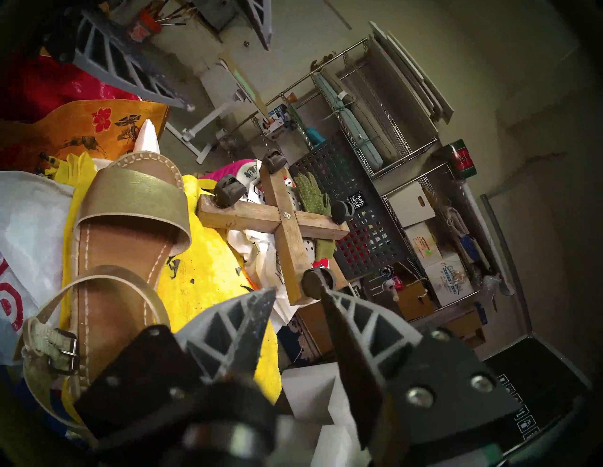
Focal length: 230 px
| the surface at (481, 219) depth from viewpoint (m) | 1.79 |
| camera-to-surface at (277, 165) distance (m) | 0.48 |
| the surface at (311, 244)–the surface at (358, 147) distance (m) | 1.80 |
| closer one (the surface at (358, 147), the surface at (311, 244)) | surface at (311, 244) |
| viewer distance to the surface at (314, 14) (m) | 2.44 |
